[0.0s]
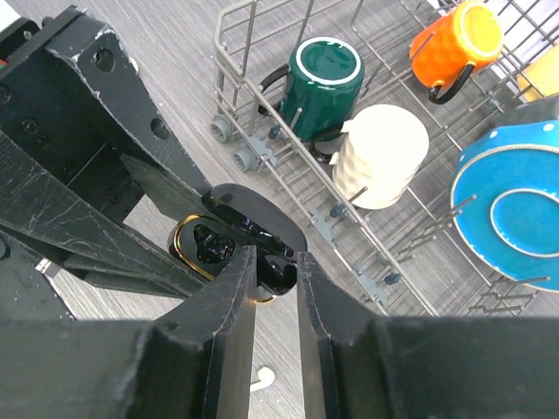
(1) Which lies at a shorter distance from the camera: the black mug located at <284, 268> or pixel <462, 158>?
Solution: The black mug located at <284, 268>.
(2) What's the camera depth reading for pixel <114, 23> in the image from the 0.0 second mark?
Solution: 489 millimetres.
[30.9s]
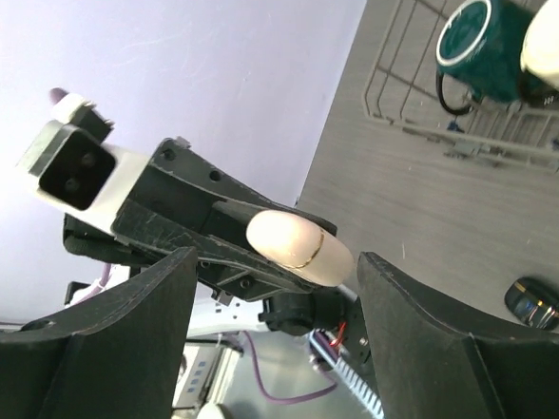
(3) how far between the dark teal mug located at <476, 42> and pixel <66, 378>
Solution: 408 millimetres.
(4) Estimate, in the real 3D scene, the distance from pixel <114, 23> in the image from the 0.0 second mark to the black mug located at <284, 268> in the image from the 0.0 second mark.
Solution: 483 millimetres.
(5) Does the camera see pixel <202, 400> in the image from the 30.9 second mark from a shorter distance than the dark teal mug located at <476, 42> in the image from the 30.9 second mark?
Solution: No.
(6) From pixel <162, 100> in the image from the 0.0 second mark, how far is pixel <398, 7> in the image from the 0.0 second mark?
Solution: 409 millimetres.
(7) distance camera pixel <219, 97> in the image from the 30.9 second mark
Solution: 737 millimetres.
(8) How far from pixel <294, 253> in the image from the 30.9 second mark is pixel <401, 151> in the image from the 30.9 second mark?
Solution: 467 millimetres.
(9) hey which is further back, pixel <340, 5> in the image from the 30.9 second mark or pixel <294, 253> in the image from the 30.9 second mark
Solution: Pixel <340, 5> in the image from the 30.9 second mark.
